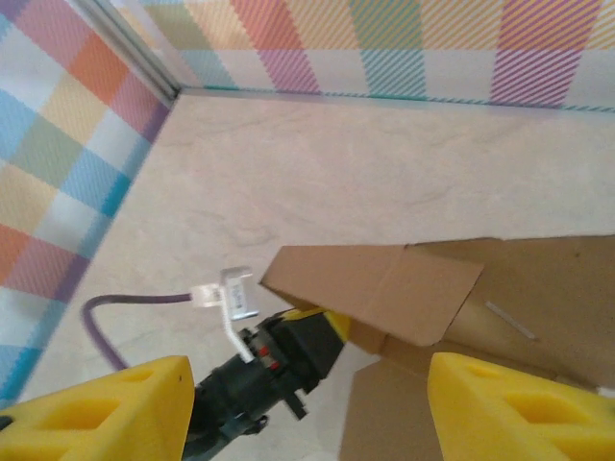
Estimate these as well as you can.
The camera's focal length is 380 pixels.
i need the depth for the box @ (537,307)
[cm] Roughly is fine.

roughly 15 cm

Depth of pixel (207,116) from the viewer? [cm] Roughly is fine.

roughly 70 cm

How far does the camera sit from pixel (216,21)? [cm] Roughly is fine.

roughly 57 cm

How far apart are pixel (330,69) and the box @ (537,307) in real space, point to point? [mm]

roughly 520 mm

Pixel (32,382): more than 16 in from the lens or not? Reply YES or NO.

YES

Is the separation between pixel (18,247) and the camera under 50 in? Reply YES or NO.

YES

